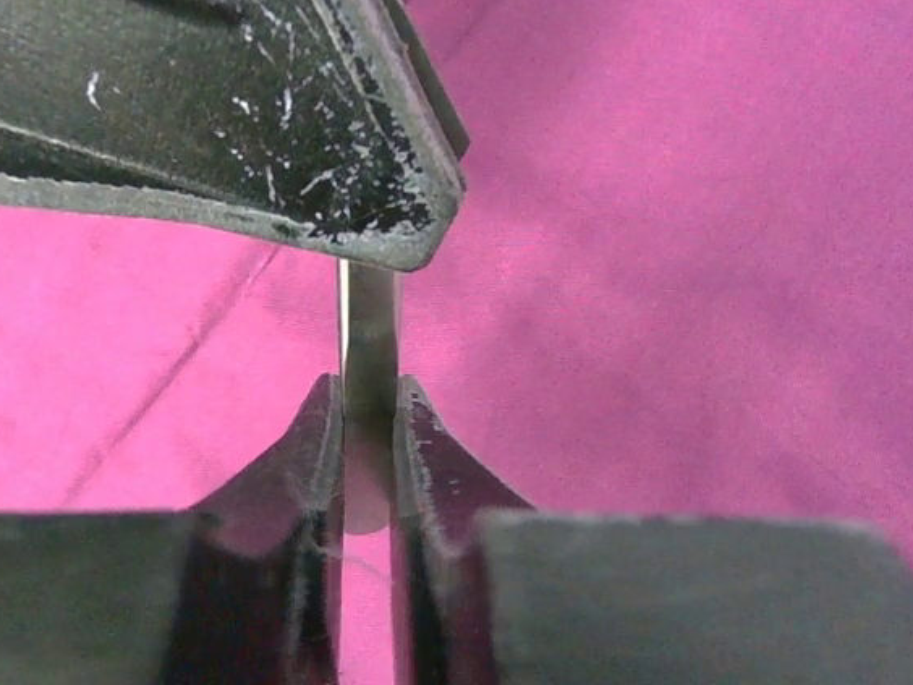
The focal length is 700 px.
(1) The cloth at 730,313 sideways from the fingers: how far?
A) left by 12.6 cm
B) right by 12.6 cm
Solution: B) right by 12.6 cm
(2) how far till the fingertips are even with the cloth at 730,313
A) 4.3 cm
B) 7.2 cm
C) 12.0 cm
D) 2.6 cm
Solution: B) 7.2 cm
